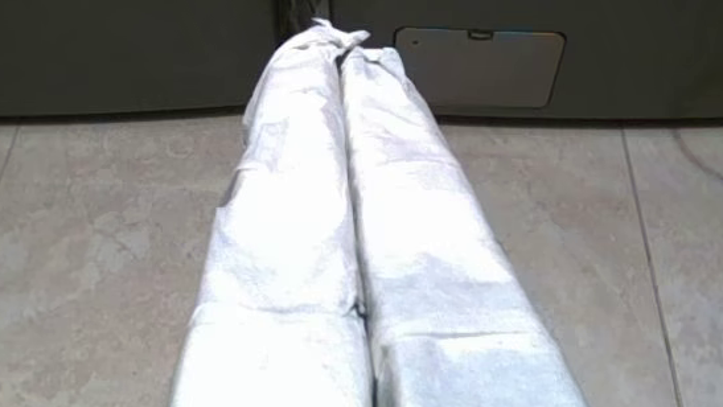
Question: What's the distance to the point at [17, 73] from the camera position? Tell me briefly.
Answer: Somewhere near 855 mm.

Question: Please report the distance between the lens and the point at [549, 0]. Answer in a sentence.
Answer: It's roughly 794 mm from the lens.

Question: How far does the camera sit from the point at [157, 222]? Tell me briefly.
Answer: Estimated at 872 mm.

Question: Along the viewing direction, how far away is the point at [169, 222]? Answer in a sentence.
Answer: That's 872 mm.

